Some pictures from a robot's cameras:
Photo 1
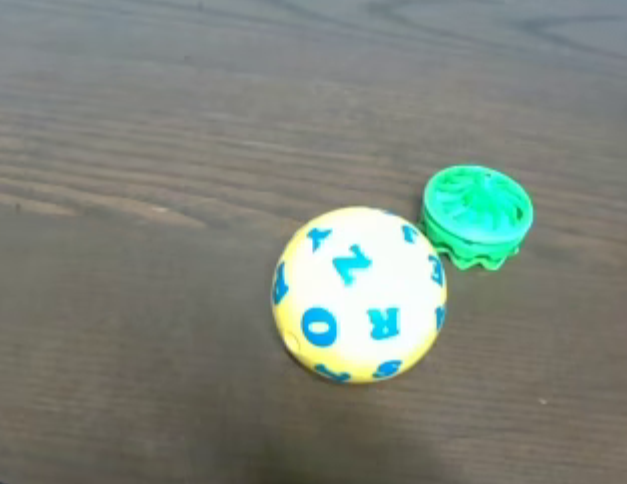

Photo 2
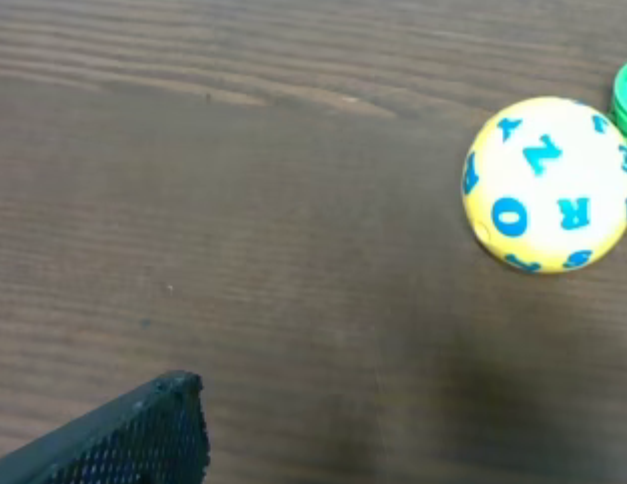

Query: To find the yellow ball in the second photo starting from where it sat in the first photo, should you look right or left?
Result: Right
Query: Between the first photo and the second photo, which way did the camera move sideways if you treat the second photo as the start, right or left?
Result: Right
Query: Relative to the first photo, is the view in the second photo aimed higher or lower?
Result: Lower
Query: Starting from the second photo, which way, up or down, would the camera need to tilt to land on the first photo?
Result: Up
